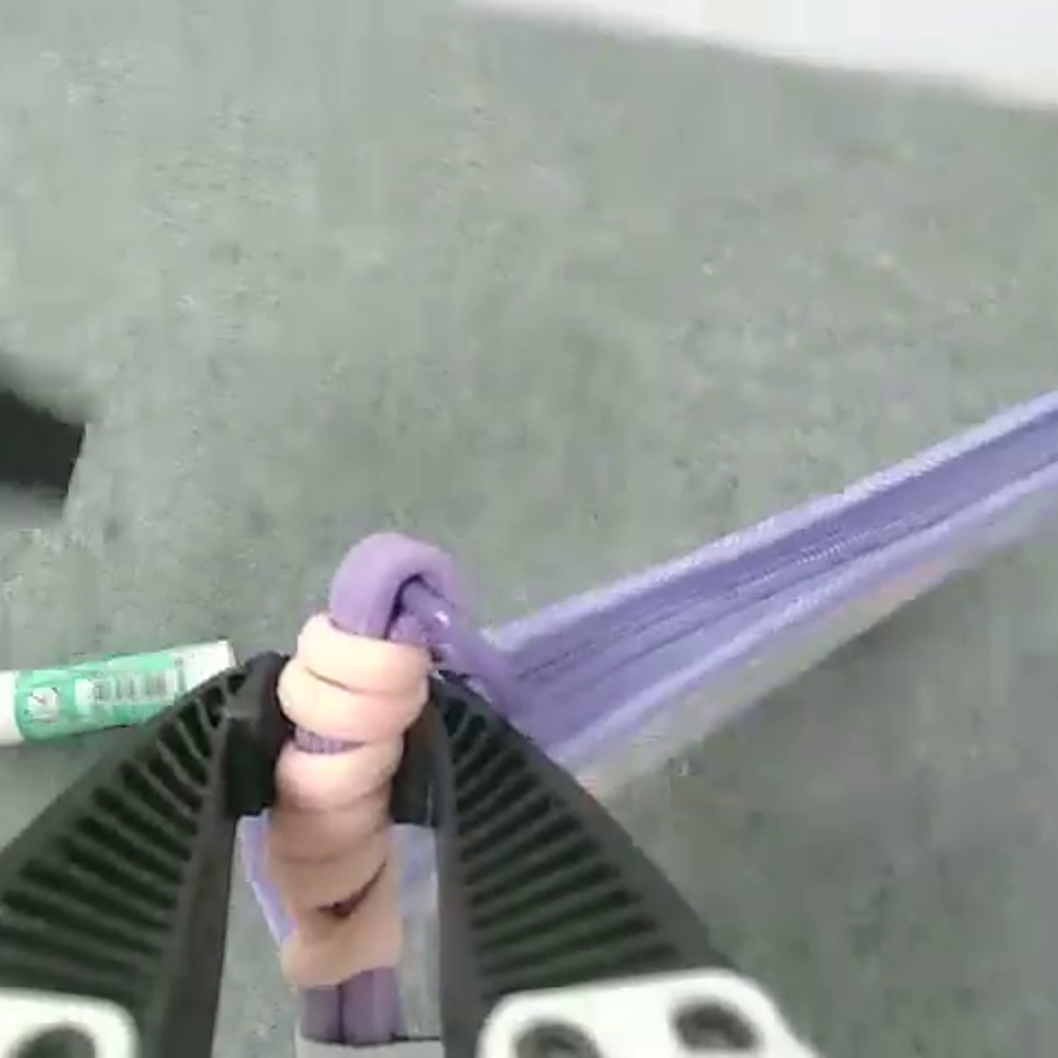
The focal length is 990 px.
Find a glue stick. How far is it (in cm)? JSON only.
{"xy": [84, 695], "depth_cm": 27.8}
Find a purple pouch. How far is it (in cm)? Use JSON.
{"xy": [737, 596], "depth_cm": 16.0}
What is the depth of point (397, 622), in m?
0.126
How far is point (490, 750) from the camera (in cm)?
11.3
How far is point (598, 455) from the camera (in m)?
0.332
